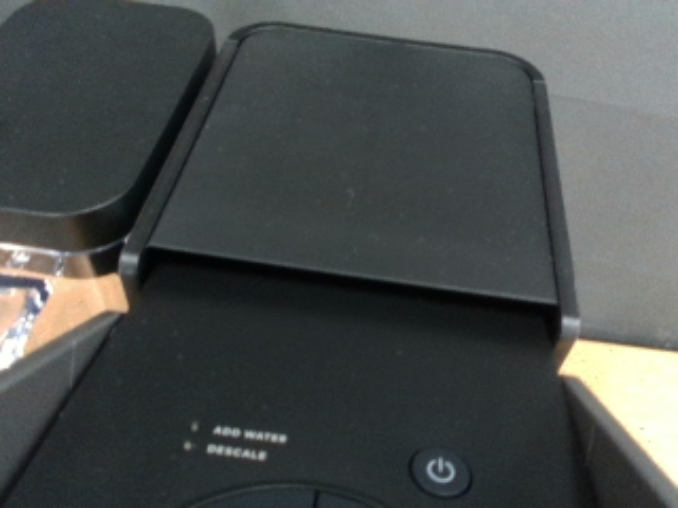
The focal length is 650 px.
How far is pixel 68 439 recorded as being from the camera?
0.124 meters

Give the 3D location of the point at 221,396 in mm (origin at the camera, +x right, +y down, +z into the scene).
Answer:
(-27, 30, 135)

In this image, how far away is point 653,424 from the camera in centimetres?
49.4

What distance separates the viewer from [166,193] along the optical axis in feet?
0.606

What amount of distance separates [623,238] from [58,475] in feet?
1.506

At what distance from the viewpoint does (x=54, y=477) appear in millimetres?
117

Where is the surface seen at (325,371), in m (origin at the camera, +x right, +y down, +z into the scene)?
(-0.005, 0.026, 0.144)

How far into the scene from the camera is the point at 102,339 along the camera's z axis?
14.6 centimetres

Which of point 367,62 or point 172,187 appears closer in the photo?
point 172,187

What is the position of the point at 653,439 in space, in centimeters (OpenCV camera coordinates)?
(22.6, 13.8, 48.6)

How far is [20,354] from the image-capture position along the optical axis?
0.182 metres

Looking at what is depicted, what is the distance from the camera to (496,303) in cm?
16.8

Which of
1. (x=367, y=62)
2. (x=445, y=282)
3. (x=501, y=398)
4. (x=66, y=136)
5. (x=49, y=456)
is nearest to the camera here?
(x=49, y=456)

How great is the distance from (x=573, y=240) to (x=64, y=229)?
1.328 ft

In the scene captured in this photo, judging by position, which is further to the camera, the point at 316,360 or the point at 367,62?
the point at 367,62

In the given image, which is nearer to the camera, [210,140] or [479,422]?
[479,422]

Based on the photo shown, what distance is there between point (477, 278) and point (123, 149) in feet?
0.363

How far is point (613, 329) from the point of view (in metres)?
0.557

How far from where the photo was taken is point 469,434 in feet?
0.441

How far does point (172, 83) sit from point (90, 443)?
133 mm

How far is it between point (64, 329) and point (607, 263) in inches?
16.65

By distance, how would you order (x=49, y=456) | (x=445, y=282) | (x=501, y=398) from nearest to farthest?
(x=49, y=456), (x=501, y=398), (x=445, y=282)

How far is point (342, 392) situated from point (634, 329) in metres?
0.482
